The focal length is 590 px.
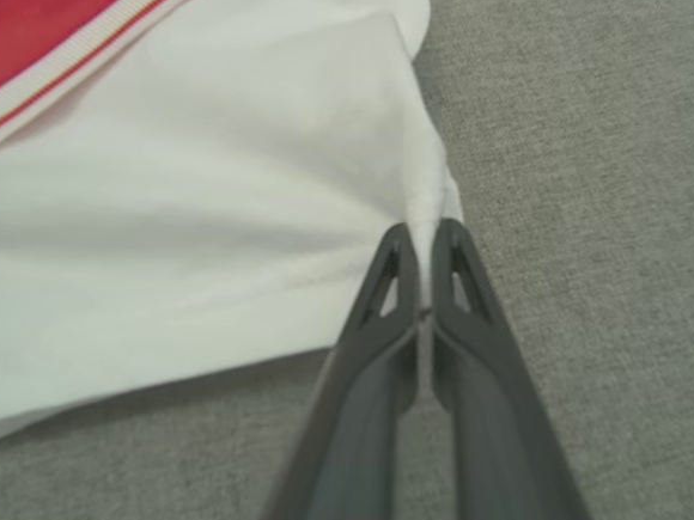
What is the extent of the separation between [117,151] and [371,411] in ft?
0.304

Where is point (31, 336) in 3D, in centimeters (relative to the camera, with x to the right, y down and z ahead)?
(-6.1, 1.5, 12.3)

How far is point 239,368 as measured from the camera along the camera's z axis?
0.395 feet

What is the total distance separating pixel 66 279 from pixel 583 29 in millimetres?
146

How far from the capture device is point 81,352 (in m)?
0.121

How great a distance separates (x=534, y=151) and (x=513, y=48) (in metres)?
0.036

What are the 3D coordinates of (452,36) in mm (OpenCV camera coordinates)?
(30, -63, 159)

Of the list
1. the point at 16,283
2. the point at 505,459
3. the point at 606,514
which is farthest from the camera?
the point at 16,283

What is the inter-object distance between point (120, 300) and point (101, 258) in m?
0.010

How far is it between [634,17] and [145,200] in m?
0.142

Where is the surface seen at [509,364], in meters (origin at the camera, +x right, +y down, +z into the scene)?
(0.020, 0.013, 0.072)

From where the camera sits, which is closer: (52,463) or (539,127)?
(52,463)

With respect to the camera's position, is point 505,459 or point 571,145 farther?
point 571,145

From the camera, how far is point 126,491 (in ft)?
0.377

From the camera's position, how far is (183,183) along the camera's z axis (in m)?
0.127

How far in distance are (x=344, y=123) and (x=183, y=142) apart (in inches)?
1.47

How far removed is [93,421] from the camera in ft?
0.397

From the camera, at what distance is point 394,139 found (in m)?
0.117

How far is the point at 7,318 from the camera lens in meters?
0.125

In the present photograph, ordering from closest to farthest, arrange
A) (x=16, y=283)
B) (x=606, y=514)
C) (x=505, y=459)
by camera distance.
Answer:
(x=505, y=459) → (x=606, y=514) → (x=16, y=283)

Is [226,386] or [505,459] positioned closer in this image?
[505,459]

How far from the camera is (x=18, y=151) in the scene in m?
0.135

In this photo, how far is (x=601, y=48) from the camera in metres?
0.153
